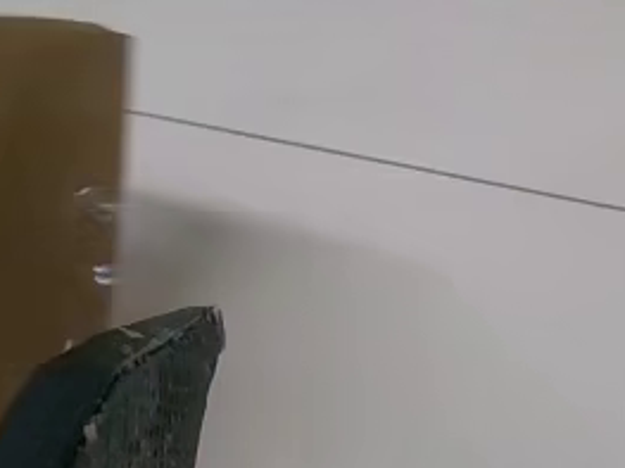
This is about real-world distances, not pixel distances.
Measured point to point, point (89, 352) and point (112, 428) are 0.011 m apart.
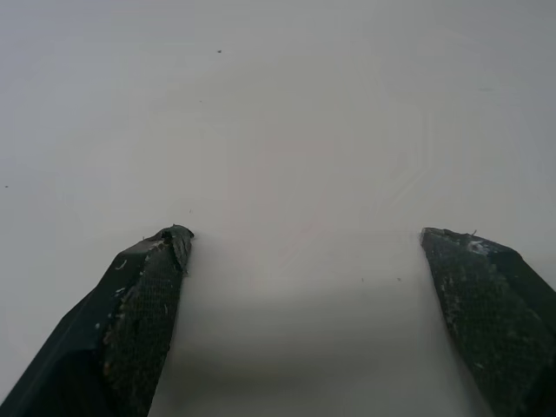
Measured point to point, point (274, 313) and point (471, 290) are 0.050 m apart.
